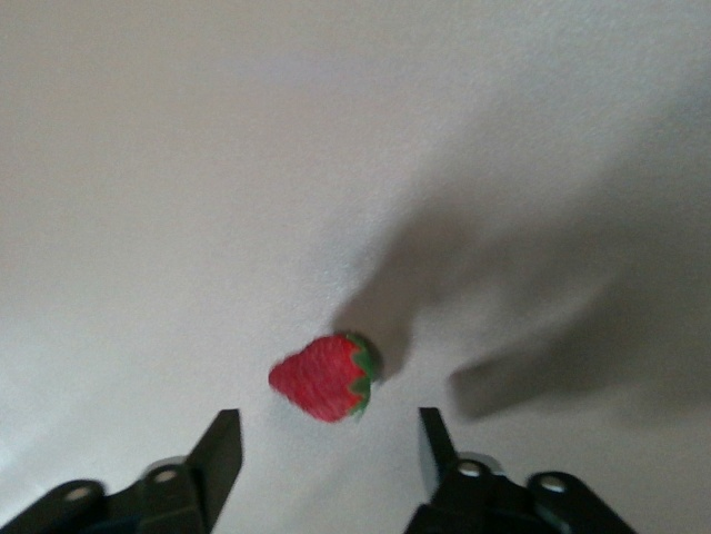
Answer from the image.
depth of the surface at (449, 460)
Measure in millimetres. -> 119 millimetres
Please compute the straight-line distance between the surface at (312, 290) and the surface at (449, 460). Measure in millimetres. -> 80 millimetres
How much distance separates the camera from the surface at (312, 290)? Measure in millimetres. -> 169 millimetres
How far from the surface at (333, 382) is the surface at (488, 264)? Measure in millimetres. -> 71 millimetres
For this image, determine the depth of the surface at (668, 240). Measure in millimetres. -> 113 millimetres
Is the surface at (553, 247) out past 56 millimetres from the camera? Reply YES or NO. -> YES
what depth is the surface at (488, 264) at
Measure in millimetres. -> 135 millimetres
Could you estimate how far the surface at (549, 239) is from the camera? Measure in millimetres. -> 125 millimetres
